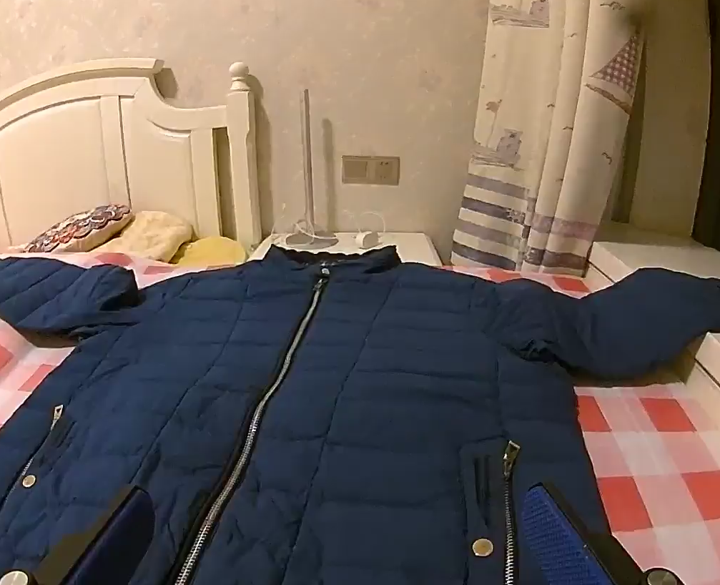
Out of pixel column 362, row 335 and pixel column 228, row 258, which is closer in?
Pixel column 362, row 335.

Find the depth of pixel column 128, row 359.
416 mm.

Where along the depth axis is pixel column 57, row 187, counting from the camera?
1287 mm.

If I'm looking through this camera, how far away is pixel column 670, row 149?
765 mm.

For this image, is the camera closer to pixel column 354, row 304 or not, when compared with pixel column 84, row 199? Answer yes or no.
Yes.

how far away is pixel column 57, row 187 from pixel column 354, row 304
1380 mm.

